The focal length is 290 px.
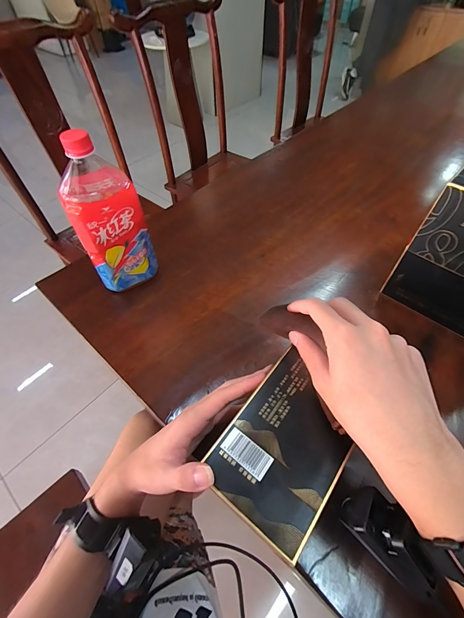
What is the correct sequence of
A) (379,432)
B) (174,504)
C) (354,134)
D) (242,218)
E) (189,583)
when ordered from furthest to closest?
(354,134)
(242,218)
(174,504)
(189,583)
(379,432)

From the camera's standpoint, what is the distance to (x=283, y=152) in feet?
2.46

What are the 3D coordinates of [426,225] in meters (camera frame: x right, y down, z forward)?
(0.231, -0.099, 0.344)

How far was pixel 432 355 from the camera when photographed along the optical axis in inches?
15.12

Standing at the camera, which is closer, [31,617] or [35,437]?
[31,617]

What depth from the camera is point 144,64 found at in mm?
1044

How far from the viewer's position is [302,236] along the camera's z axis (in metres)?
0.54

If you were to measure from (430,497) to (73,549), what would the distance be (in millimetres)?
323

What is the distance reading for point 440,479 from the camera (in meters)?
0.17

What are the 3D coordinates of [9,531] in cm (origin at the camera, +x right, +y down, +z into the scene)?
(-43.1, 43.3, 56.0)

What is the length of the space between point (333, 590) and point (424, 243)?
14.92 inches

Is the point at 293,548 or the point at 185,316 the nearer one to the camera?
the point at 293,548

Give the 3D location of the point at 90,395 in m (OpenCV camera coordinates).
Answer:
(-0.576, 0.353, 1.176)

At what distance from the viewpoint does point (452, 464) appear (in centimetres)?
17.7

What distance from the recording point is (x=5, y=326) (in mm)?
1340

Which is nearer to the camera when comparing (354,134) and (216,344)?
(216,344)

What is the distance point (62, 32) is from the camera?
34.36 inches

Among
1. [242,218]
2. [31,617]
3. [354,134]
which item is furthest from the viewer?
[354,134]

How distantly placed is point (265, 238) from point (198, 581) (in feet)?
1.81

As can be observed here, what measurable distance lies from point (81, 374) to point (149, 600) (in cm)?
99.8

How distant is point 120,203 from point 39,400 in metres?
1.16

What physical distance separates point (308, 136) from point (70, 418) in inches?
51.04

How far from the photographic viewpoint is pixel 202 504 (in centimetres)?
86.1
